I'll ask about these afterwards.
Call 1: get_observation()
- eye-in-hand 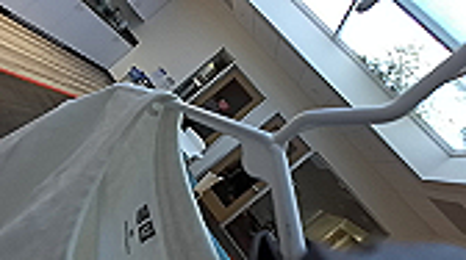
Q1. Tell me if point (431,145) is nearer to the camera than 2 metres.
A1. no

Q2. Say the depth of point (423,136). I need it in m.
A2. About 3.2 metres from the camera.

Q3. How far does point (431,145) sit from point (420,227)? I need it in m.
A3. They're about 1.3 metres apart.

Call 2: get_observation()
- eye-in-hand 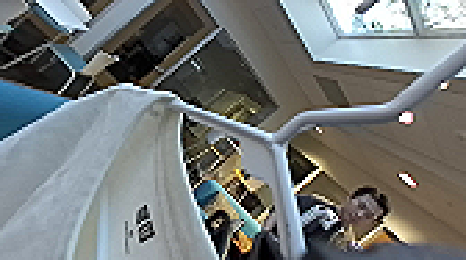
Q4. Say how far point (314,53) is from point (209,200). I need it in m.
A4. Straight line: 2.5 metres.

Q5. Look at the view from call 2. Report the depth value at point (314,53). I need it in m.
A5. That's 3.5 metres.

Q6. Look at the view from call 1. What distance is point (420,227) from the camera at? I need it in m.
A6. It's 3.5 metres away.

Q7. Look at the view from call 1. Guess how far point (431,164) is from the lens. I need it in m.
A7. Roughly 3.1 metres from the viewpoint.

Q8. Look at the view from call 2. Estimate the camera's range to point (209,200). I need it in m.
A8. Somewhere near 2.2 metres.

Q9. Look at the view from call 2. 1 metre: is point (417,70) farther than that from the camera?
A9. yes

